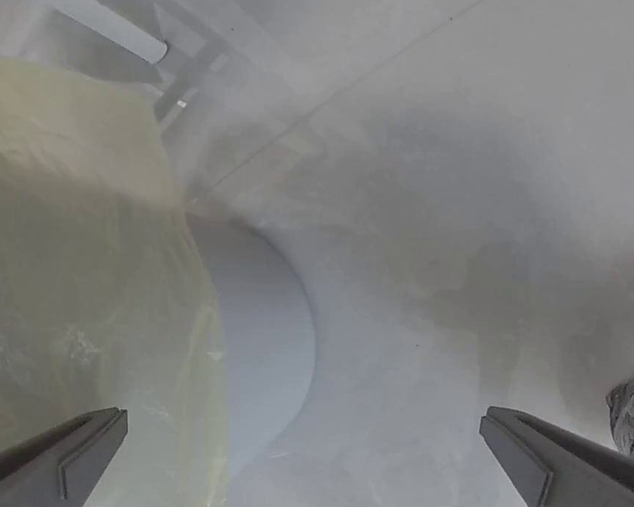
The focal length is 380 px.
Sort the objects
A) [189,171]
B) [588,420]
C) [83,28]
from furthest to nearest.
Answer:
[83,28] > [189,171] > [588,420]

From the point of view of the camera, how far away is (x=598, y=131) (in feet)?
0.669

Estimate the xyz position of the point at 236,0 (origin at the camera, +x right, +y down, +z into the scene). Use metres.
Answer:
(-0.077, -0.245, 0.322)

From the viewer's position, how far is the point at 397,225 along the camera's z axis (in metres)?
0.256

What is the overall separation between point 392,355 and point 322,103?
191 mm

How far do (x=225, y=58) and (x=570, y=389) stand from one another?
0.377 metres

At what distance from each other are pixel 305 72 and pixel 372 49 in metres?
0.057

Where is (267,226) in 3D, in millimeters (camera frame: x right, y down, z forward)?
(-39, -21, 298)

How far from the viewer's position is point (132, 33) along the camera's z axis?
316 mm

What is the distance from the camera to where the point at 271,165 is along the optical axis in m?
0.297

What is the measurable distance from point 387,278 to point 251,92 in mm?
193

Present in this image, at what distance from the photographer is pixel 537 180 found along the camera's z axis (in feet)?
0.722

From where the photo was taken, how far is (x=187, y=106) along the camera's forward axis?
1.110 feet

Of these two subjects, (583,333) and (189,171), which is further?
(189,171)

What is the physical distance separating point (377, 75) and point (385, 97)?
19 millimetres

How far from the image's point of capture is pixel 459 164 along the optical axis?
24.0 centimetres

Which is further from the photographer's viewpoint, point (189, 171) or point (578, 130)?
point (189, 171)

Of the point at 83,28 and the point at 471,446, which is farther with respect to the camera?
the point at 83,28

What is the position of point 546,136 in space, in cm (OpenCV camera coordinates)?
(14.7, -7.3, 21.7)

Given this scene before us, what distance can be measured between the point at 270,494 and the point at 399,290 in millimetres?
199

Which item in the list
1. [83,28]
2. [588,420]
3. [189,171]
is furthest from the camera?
[83,28]

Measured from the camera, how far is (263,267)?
260mm

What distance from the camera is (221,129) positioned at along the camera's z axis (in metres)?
0.320
